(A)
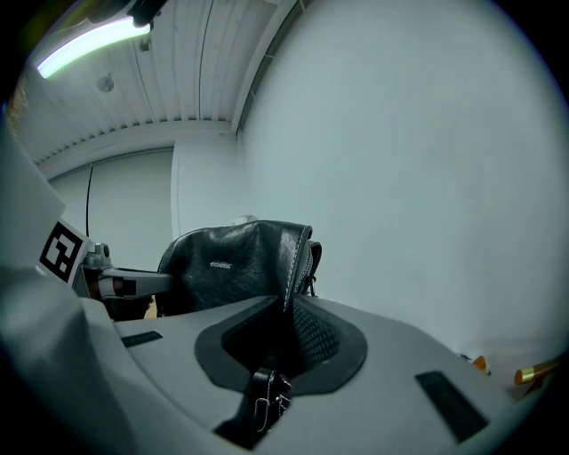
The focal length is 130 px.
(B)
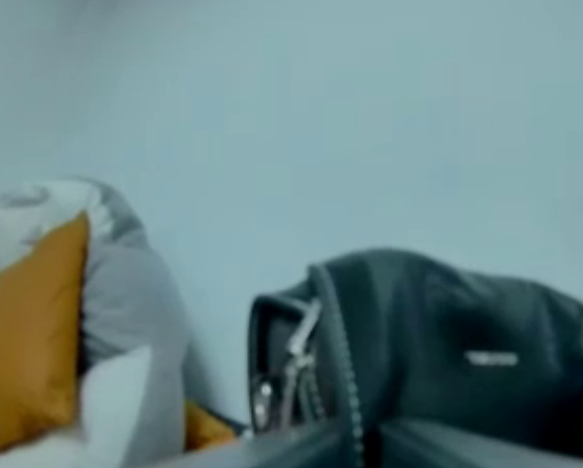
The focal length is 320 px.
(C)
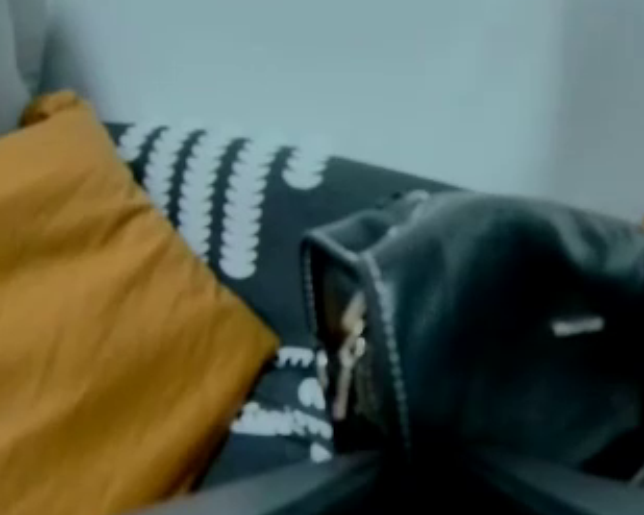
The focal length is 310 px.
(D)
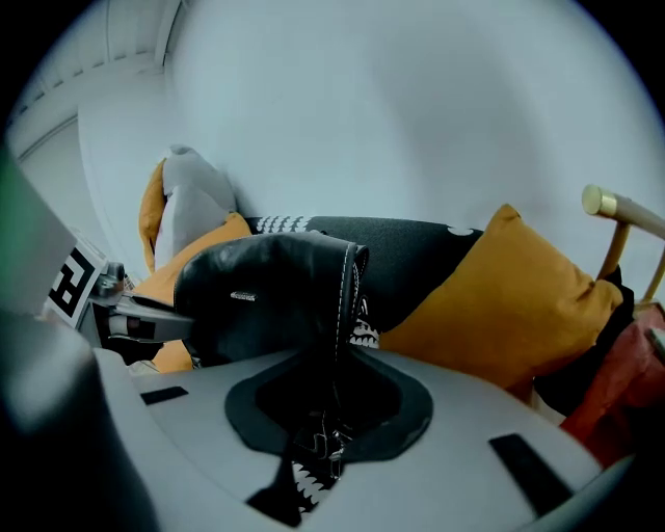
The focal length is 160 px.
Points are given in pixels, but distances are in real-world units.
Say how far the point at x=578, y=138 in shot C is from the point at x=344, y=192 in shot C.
1.1 ft.

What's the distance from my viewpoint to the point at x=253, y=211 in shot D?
2.2 ft.

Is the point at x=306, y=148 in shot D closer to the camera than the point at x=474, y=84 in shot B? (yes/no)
Yes.

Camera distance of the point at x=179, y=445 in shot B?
1.6 ft.

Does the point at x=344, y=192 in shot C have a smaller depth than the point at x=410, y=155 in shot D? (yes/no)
No.

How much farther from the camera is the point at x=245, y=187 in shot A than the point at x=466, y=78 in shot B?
3.6 ft.

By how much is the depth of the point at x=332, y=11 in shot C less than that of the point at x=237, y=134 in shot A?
5.5 ft.

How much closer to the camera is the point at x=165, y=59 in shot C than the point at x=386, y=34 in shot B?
0.9 ft.

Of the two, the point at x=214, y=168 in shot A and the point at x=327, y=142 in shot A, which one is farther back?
The point at x=214, y=168 in shot A.

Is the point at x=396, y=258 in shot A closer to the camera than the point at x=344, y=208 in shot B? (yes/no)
Yes.

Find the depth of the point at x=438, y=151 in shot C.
1.3 ft.

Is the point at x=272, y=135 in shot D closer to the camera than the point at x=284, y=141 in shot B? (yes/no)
Yes.

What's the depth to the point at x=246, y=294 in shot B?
2.4 ft.

